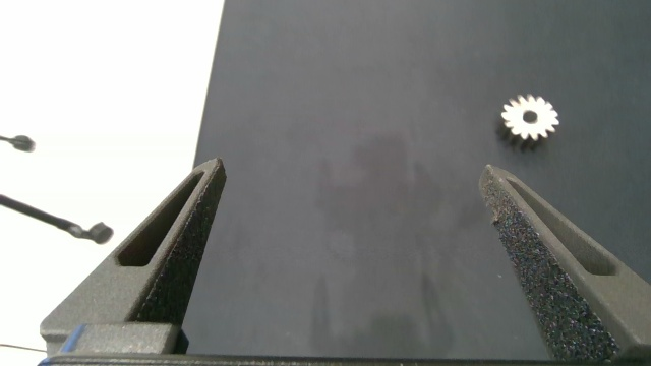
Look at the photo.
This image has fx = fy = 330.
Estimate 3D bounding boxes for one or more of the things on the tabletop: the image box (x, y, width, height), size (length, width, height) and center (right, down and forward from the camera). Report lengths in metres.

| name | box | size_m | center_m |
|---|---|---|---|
| silver metal gear | [500, 95, 59, 52] | [0.052, 0.049, 0.030] | [0.209, -0.061, 0.346] |

